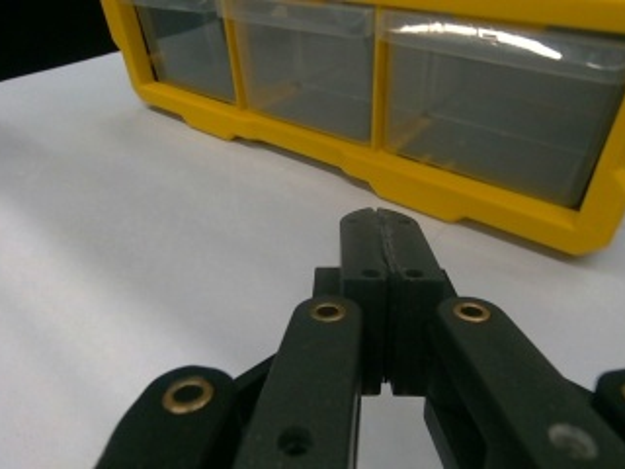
1. which is deeper the spot at pixel x=249, y=247 or the spot at pixel x=233, y=313
spot at pixel x=249, y=247
2. How far does the cabinet near x=473, y=200 lie from the point of view of this shot (mm)? No need to be exact.
220
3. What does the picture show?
A closed black gripper points toward a yellow-framed storage unit with clear compartments, which sits on a white surface.
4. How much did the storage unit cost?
I can't tell its price from the photo.
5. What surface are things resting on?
They are on a plain, white, flat surface.
